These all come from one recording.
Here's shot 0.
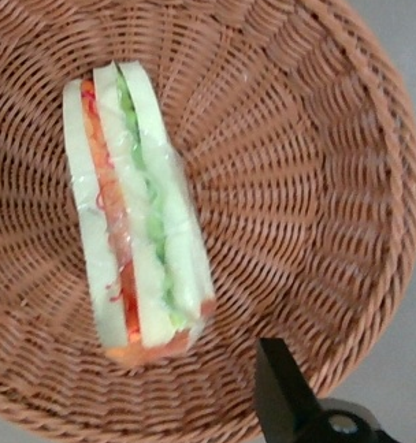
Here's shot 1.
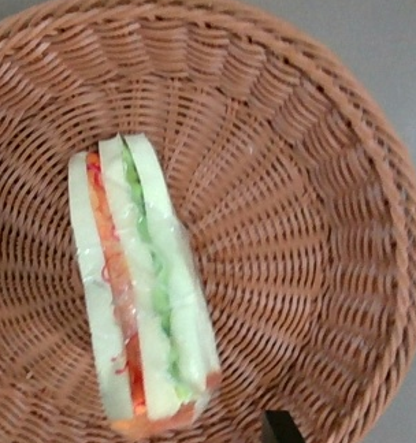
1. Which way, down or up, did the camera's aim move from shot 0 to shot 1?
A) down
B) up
B
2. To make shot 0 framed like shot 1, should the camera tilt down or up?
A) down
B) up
B
